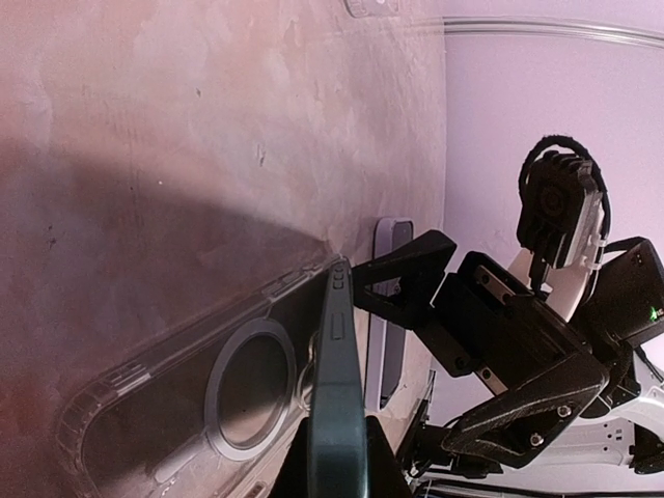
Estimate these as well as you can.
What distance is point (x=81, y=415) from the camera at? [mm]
About 64 millimeters
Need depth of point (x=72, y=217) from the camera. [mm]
About 63 millimeters
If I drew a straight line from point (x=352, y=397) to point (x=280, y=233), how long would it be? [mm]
About 79 millimeters
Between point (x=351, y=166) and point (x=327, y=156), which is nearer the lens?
Point (x=327, y=156)
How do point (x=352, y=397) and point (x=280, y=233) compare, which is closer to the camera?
Point (x=352, y=397)
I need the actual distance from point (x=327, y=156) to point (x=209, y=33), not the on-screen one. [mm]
About 91 millimeters
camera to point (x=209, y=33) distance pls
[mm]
About 92 millimeters
